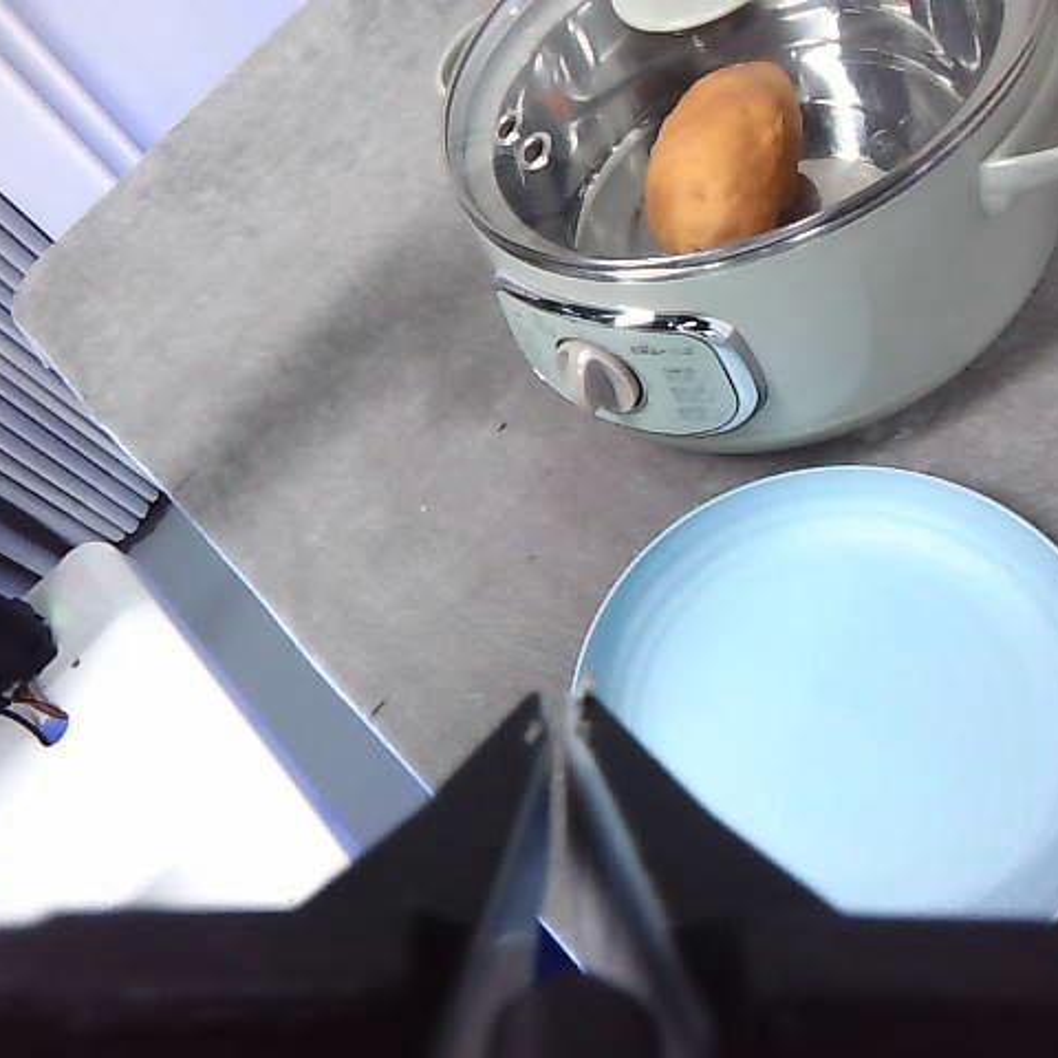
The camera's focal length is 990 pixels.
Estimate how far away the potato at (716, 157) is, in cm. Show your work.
Real size ≈ 6.2 cm
Edges: (651, 157), (799, 157)
Size in pixels = 799 - 651 = 148 px
Depth = focal length * real size / size in pixels = 990 * 6.2 / 148 = 41.5 cm
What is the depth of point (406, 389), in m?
0.56
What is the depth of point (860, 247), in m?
0.34
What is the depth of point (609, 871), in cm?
9.4
